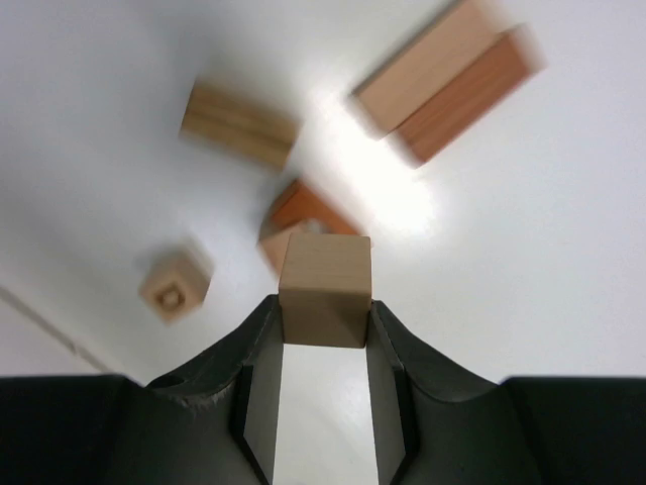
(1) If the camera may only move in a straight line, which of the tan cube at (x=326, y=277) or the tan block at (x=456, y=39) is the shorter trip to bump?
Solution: the tan cube
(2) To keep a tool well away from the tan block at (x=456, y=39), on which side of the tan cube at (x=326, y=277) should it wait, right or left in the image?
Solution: left
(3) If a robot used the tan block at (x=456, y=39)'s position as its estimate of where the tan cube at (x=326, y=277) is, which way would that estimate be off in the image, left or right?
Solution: right
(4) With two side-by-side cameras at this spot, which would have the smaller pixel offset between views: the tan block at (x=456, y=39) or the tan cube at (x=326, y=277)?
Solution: the tan block
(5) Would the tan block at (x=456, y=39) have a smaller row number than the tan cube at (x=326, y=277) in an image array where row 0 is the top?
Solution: yes
